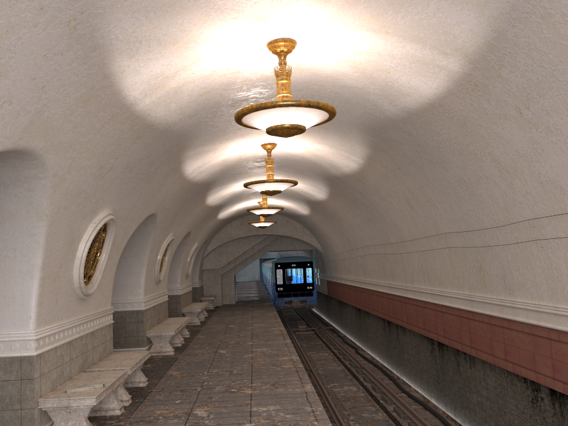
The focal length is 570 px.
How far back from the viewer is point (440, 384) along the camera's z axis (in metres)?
10.6

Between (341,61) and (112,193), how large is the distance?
3467mm

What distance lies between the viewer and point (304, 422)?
6.51m

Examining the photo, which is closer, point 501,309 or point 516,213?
point 516,213

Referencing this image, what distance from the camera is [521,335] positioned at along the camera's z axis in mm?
7074

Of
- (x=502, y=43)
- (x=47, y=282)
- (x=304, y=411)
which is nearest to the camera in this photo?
(x=502, y=43)

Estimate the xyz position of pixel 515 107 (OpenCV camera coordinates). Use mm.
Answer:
(2129, -967, 5275)

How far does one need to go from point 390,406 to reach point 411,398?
67 centimetres

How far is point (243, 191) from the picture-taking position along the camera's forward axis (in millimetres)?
16399

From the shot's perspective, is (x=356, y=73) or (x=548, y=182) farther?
(x=356, y=73)

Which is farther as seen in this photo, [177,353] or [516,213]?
[177,353]

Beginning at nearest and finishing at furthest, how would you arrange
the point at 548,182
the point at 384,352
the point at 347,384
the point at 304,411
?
the point at 548,182 < the point at 304,411 < the point at 347,384 < the point at 384,352

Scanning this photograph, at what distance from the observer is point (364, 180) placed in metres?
11.2

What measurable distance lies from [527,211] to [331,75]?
2658 mm

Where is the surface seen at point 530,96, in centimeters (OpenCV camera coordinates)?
(213, -101, 497)

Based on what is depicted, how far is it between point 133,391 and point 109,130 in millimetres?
4476

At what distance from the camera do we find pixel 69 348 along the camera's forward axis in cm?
704

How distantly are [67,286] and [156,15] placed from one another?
154 inches

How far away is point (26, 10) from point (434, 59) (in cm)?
360

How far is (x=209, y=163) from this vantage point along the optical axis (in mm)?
10626

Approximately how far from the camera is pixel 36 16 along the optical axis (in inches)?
137

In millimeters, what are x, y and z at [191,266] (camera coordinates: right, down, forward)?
(-3277, 1880, 20038)

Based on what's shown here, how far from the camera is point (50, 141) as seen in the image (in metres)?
4.91
